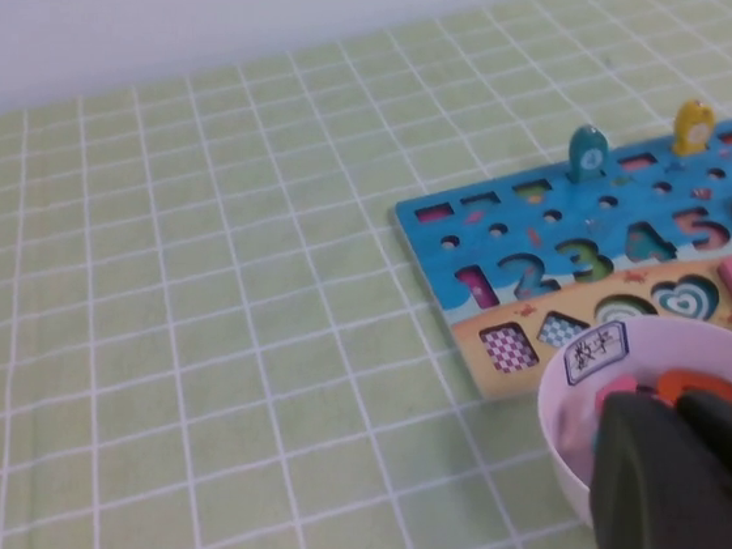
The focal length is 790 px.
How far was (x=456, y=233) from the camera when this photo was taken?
0.527m

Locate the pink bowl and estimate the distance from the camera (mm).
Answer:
(560, 412), 394 mm

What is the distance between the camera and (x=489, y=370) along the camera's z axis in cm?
44.0

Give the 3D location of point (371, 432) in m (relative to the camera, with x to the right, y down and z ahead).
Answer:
(0.003, 0.084, 0.423)

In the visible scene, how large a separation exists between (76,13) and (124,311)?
1.003 ft

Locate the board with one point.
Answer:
(468, 242)

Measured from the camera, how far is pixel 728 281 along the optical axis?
465 mm

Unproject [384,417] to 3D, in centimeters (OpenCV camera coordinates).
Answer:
(1.0, 7.8, 42.9)

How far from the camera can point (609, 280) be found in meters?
0.479

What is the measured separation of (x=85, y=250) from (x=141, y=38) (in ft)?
0.779

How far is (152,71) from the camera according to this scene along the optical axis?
72.3 centimetres

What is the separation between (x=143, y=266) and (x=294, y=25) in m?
0.309

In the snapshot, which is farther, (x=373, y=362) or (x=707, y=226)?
(x=707, y=226)

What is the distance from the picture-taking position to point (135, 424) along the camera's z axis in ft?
1.451

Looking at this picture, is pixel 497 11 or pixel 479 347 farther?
pixel 497 11

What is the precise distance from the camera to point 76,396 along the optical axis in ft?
1.512

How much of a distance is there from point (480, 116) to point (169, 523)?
1.300ft

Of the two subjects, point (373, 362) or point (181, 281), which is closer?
point (373, 362)

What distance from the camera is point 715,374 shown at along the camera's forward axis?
0.393 meters
